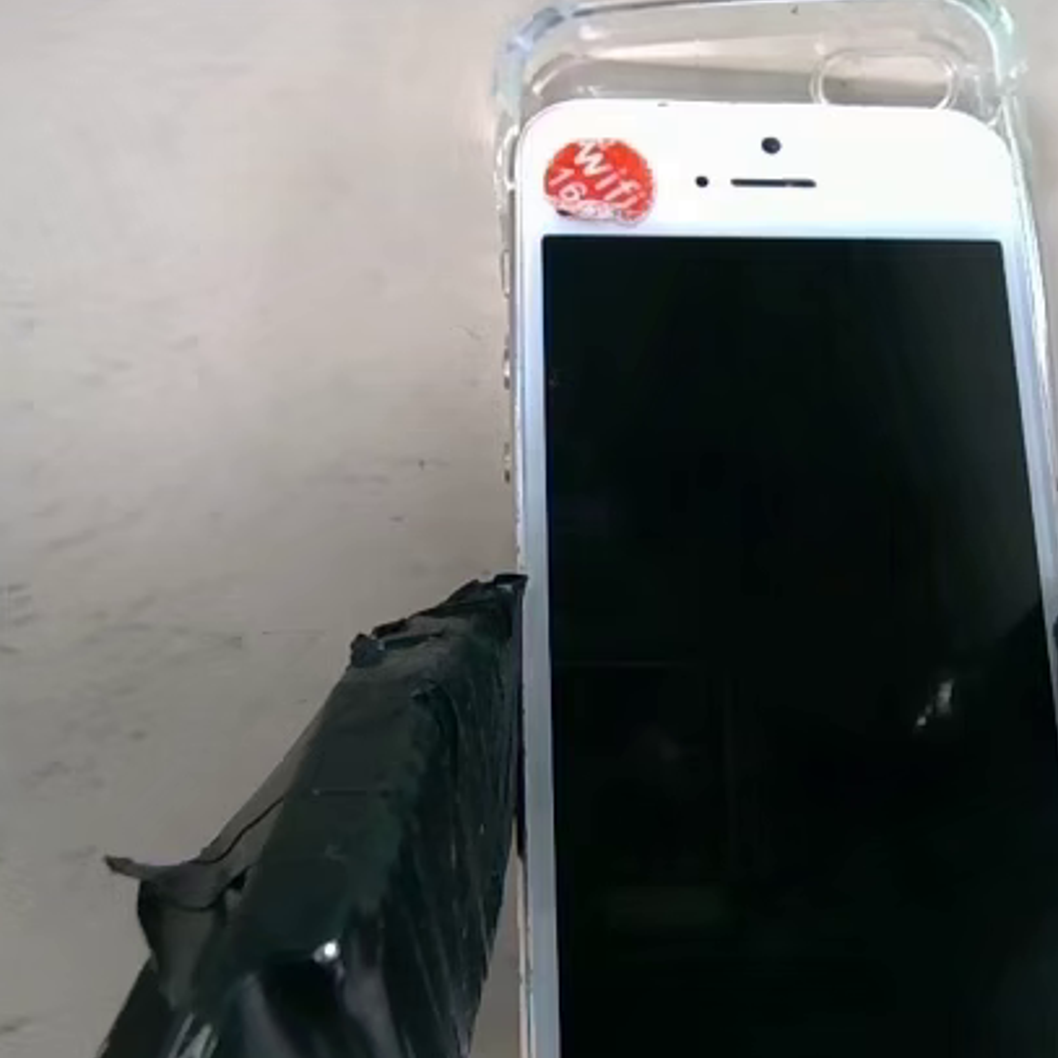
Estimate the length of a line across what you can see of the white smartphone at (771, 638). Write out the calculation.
Real size: about 5.1 cm
Edges: (524, 642), (1049, 635)
Size in pixels = sqrt((1049 - 524)^2 + (642 - 635)^2) = 525 px
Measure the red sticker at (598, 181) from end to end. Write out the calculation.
Real size: about 1.1 cm
Edges: (547, 181), (653, 181)
Size in pixels = 653 - 547 = 106 px
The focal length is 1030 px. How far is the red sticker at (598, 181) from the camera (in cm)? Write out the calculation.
Distance = focal length * real size / size in pixels = 1030 * 1.1 / 106 = 10.7 cm
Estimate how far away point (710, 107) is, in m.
0.112
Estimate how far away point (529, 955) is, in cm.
9.2
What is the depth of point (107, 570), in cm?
10.4
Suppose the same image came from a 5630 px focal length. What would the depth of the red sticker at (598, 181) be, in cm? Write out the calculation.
Distance = focal length * real size / size in pixels = 5630 * 1.1 / 106 = 58.4 cm
